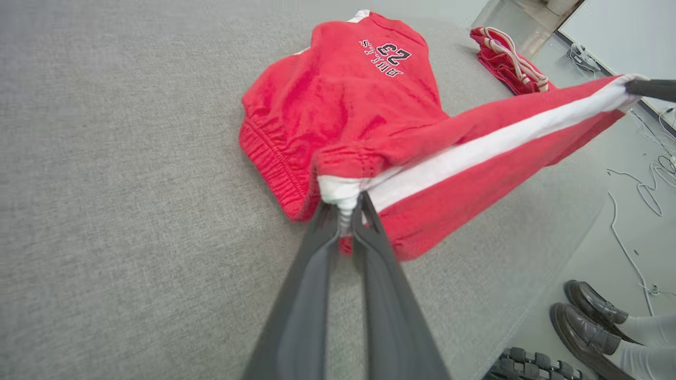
How far into the scene is point (562, 75), counting from the camera? Spell it out.
Answer: Two hundred twenty-three centimetres
Which of point (97, 86) and point (200, 34) is the camera farther from?
Answer: Point (200, 34)
please estimate depth for point (94, 121)
Spell it out.
Answer: Fifteen centimetres
